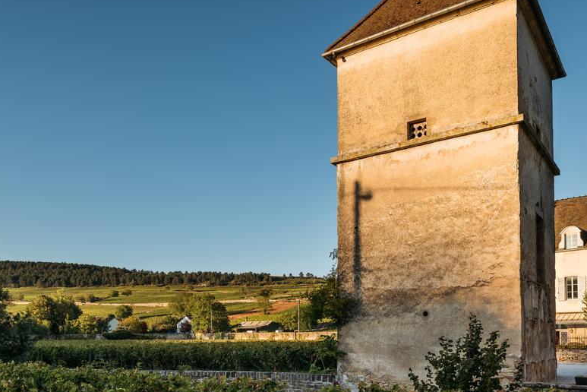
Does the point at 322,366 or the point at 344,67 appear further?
the point at 322,366

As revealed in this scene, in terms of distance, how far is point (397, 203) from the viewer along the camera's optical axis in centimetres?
1138

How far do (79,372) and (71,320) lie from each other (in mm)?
69545

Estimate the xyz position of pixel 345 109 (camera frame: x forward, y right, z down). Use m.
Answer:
(12.60, 1.33, -2.22)

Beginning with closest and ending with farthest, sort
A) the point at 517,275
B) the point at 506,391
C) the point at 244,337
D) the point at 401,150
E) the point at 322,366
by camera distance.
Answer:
the point at 506,391
the point at 517,275
the point at 401,150
the point at 322,366
the point at 244,337

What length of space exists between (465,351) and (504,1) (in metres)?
7.19

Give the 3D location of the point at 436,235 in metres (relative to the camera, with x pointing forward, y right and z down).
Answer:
(10.77, 3.08, 0.84)

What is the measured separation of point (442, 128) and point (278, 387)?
6759mm

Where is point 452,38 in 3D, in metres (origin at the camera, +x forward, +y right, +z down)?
(11.07, 3.58, -3.56)

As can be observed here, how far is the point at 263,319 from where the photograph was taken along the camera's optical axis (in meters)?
68.5

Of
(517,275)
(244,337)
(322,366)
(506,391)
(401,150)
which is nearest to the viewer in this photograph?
(506,391)

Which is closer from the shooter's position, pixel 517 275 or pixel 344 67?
pixel 517 275

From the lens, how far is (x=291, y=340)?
88.0 ft

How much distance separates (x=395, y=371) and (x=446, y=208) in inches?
147

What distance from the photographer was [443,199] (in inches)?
423

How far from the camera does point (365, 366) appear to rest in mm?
11385

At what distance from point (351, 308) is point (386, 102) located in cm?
502

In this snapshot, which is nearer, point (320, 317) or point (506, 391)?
point (506, 391)

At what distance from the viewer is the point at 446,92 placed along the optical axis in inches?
433

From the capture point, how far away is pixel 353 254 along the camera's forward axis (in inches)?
471

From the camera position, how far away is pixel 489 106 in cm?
1037

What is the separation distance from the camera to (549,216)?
42.1 ft

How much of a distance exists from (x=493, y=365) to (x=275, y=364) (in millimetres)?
11489
